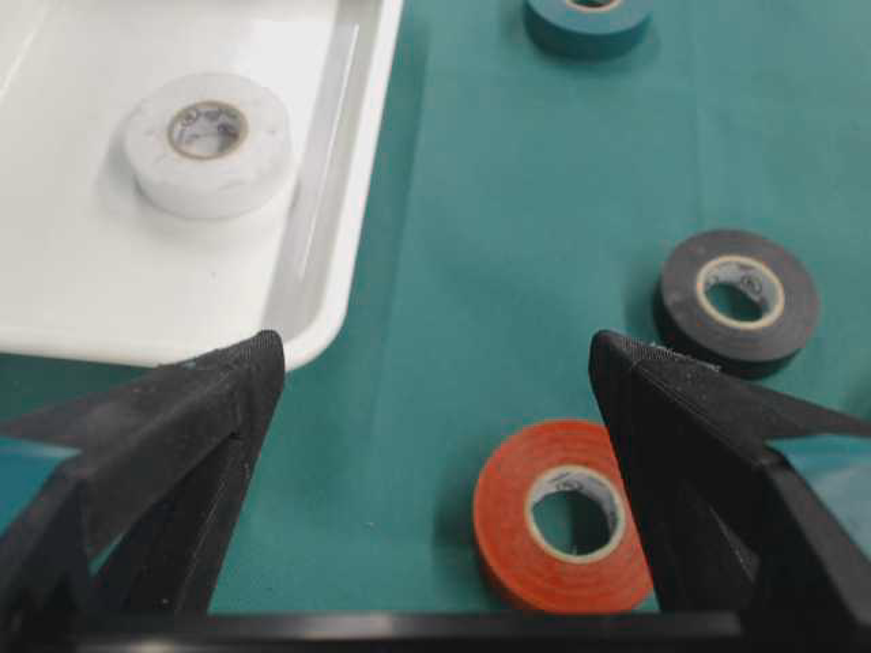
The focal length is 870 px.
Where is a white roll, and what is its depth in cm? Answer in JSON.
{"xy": [208, 143], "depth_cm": 41.9}
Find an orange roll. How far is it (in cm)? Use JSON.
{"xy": [566, 514], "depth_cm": 33.1}
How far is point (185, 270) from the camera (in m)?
0.386
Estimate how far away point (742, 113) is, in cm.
44.5
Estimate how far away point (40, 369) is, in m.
0.360
